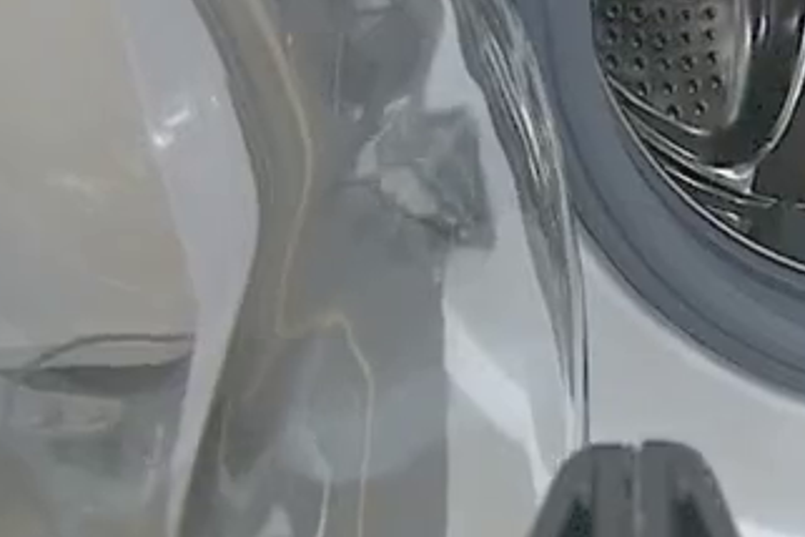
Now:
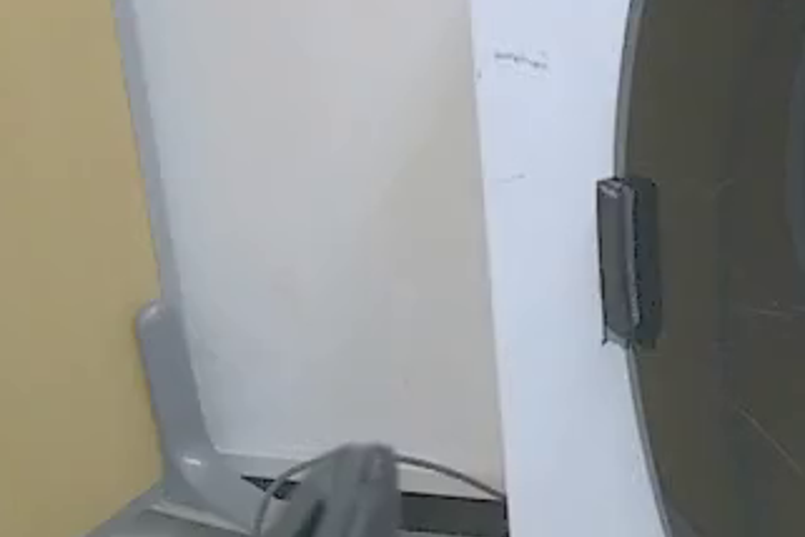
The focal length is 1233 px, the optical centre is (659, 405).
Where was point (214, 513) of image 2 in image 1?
out of view
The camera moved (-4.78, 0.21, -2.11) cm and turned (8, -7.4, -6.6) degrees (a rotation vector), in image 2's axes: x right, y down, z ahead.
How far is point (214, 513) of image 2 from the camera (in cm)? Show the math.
Same point in image 1: out of view, so can't triangulate
Depth by eye ≈ 118.5 cm
